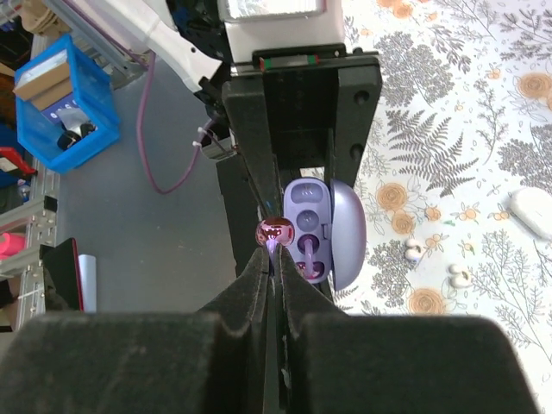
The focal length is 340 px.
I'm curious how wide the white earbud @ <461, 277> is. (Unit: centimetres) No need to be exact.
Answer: 2 cm
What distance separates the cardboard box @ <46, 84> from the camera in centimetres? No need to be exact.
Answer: 68 cm
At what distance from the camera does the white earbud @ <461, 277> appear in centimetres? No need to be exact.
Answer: 40 cm
